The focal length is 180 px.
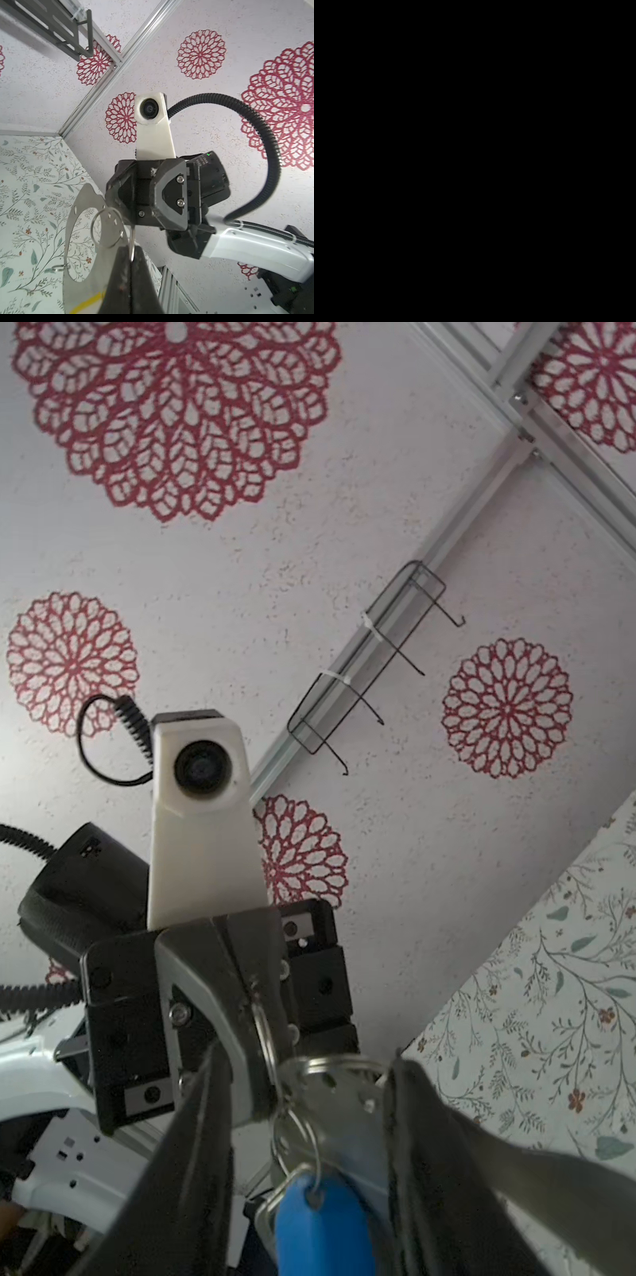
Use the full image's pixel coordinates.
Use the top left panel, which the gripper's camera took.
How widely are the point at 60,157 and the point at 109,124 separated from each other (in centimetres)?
25.3

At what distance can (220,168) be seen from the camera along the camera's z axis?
267 mm

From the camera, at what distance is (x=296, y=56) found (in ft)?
2.108

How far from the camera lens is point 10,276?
11.85 inches

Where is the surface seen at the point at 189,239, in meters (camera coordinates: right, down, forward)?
(0.046, 0.115, 0.275)

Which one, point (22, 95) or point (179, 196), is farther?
point (22, 95)

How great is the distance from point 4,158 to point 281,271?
2.193ft

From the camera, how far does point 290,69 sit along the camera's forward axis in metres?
0.648

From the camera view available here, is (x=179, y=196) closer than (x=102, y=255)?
No

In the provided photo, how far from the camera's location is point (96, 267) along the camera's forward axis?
0.376 feet

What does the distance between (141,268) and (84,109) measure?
0.810 m

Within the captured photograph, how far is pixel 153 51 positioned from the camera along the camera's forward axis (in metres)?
0.725

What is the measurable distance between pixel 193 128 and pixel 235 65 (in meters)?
0.250

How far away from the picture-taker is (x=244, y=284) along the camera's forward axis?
0.727 metres

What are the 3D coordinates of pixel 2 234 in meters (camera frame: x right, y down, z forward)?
(-0.331, 0.157, 0.330)

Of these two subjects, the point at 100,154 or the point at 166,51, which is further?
the point at 100,154

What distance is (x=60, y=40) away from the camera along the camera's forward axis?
0.365 meters
